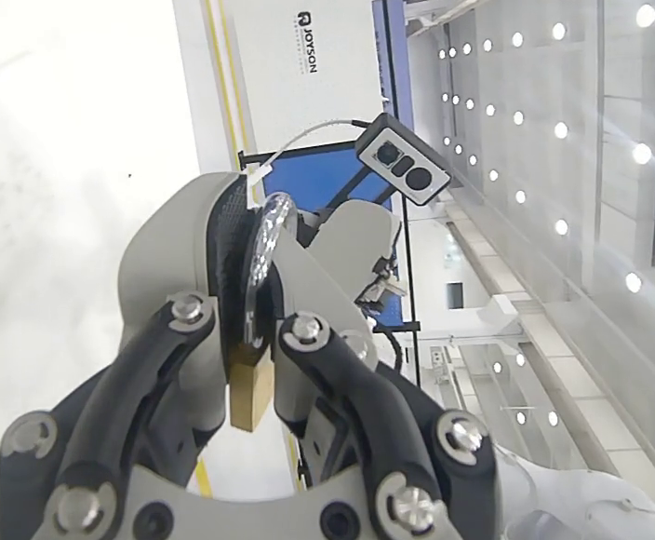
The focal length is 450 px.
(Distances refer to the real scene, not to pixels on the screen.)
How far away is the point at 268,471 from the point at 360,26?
3.224 m

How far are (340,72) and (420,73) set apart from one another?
864.1cm

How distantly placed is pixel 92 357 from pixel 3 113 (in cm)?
22.6

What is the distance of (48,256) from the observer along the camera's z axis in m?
0.328

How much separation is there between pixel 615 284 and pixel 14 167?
381.09 inches

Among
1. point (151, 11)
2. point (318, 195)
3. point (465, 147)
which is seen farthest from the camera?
point (465, 147)

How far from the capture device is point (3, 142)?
27.6 cm

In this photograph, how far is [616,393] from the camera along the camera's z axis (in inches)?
332.83

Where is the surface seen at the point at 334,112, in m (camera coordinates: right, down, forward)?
(0.055, -1.080, 3.004)

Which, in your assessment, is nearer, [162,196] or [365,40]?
[162,196]

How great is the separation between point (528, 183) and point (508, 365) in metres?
3.679

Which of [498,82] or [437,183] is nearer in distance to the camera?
[437,183]

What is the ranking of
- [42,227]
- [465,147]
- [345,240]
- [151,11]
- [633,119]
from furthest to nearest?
[465,147], [633,119], [151,11], [42,227], [345,240]

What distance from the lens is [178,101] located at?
597 mm

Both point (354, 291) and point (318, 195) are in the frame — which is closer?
point (354, 291)

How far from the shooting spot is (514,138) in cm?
980.4

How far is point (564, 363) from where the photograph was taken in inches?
347.27

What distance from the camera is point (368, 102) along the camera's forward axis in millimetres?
2971

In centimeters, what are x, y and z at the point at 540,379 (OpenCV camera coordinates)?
(387.2, 198.3, 900.5)

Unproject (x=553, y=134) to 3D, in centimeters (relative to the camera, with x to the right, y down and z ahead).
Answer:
(435.6, -262.5, 897.5)

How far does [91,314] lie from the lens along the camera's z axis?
389 mm

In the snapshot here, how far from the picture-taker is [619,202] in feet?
26.806

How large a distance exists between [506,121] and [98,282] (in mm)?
10848
